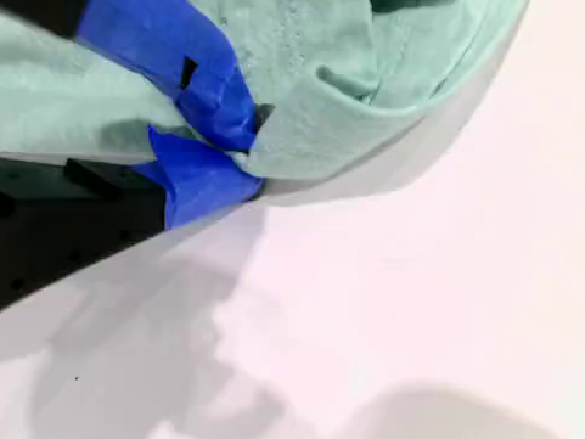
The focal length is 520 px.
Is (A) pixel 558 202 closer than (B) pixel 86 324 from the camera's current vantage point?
Yes

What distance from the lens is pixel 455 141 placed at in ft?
0.432

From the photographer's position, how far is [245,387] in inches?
5.46

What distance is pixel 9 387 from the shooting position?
0.542ft

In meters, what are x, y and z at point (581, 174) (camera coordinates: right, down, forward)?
(0.067, -0.012, 0.120)

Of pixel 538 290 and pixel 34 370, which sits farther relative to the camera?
pixel 34 370

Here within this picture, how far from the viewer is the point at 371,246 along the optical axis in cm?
13.4

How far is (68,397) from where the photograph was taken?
15.7 cm

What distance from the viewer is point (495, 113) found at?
0.129 m

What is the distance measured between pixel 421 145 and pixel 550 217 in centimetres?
3.6

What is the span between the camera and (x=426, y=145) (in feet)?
0.439

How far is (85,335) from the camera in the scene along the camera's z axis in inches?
6.27

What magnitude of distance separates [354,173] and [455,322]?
0.157 feet

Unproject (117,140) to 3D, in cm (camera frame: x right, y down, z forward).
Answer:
(-4.8, -2.4, 14.6)

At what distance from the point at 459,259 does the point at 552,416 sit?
39mm

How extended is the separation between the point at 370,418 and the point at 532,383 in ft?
0.120

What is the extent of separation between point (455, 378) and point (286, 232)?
0.184 ft

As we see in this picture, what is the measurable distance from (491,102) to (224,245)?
0.272ft

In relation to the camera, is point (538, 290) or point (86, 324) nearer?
point (538, 290)

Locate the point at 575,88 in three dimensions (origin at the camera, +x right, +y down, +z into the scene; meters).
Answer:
(0.068, -0.035, 0.124)

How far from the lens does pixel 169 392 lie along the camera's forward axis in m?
0.146
